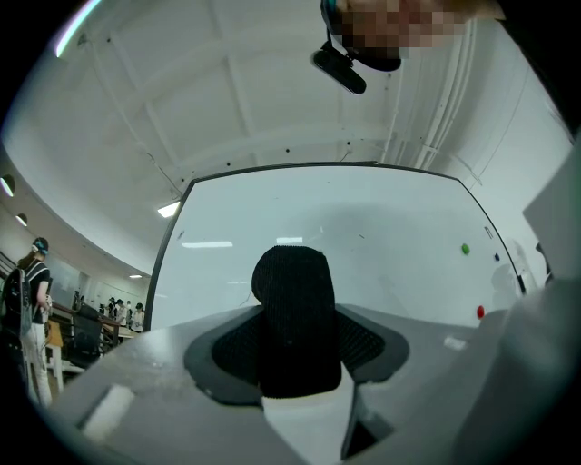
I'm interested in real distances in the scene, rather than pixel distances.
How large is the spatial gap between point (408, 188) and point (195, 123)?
9.056 feet

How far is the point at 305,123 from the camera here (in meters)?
1.783

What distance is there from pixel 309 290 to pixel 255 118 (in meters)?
2.435

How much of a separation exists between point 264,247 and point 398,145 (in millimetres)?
2975

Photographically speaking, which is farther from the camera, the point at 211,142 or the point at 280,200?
the point at 211,142

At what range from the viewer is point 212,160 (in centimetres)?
213.0

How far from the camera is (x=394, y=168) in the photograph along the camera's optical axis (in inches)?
14.89

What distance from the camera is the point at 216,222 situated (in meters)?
0.265

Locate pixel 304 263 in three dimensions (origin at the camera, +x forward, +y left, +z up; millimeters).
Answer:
(100, -10, -23)

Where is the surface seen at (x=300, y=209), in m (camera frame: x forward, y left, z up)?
(0.276, -0.019, 0.049)

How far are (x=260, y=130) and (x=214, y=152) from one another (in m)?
0.912

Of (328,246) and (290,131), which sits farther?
(290,131)

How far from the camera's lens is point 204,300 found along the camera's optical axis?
7.15 inches

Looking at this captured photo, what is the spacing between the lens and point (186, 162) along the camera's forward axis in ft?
6.686

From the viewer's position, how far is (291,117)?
1697 mm

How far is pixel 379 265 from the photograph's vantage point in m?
0.204

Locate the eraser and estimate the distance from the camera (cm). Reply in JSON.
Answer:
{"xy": [290, 313], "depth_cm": 8.2}

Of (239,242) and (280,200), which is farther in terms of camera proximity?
(280,200)
